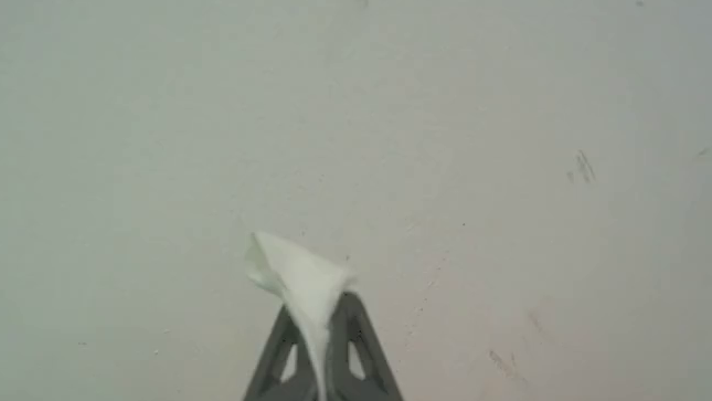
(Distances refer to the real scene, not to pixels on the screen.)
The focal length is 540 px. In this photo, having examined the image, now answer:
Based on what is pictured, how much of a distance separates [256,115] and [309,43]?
0.032m

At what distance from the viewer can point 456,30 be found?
0.211 metres

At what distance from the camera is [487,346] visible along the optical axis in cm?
24.0

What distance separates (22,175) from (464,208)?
162 millimetres

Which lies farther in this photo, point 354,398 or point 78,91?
point 78,91

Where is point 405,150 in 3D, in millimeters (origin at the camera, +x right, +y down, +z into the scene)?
(19, -19, 214)

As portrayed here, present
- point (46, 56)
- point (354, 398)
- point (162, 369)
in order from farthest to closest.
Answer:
point (162, 369) > point (46, 56) > point (354, 398)

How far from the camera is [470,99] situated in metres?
0.218

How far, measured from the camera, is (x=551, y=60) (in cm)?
22.5

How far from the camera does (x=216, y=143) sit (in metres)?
0.192

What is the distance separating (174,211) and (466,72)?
121 millimetres

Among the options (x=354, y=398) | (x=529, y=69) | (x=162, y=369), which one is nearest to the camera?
(x=354, y=398)

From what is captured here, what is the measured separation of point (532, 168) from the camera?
232 millimetres

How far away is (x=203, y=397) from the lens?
0.678 ft

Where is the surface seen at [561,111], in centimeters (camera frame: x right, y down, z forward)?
(8.5, -3.7, 23.1)

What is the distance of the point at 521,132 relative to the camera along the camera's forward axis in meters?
0.228

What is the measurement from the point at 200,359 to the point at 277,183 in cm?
7.3

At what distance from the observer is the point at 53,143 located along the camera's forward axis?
17.7cm

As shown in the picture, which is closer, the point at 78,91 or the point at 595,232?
the point at 78,91

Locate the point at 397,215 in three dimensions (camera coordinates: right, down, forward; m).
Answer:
(0.016, 0.006, 0.217)

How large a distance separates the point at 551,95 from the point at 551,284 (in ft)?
0.270

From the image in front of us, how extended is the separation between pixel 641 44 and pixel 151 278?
0.219 meters

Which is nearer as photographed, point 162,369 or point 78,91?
point 78,91
